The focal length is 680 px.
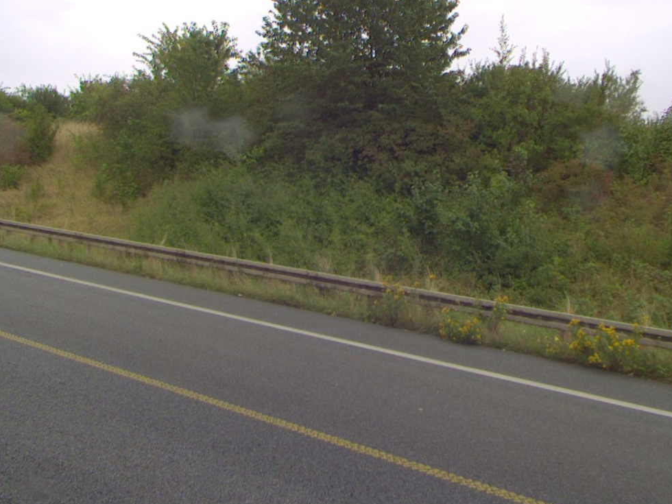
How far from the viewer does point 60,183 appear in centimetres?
2840

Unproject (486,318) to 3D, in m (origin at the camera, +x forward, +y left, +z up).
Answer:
(12.88, -2.86, -1.22)

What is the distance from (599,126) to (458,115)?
4487 mm

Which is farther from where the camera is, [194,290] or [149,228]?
[149,228]

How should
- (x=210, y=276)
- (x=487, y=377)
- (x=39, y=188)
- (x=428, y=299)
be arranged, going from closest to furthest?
(x=487, y=377) < (x=428, y=299) < (x=210, y=276) < (x=39, y=188)

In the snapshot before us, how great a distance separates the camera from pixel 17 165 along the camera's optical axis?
100ft

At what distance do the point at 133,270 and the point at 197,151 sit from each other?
1075 centimetres

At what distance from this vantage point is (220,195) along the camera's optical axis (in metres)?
22.1

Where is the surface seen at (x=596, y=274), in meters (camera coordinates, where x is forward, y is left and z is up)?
(15.84, -6.13, -0.50)

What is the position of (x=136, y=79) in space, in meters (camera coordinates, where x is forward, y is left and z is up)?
(36.22, 10.68, 8.91)

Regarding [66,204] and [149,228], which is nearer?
[149,228]

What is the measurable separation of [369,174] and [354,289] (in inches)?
308

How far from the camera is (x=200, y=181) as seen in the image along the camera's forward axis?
23.3 m

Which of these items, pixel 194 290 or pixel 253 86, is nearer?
pixel 194 290

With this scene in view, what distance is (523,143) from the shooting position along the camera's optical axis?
20.7 m

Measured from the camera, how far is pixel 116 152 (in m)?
29.4

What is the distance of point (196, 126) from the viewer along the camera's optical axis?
2787 cm

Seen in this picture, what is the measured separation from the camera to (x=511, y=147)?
71.5ft

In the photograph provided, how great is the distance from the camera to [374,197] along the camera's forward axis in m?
20.5

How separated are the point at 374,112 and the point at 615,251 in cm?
889

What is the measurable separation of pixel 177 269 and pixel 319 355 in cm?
950

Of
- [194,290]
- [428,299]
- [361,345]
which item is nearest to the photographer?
[361,345]

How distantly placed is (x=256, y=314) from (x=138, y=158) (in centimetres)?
1837
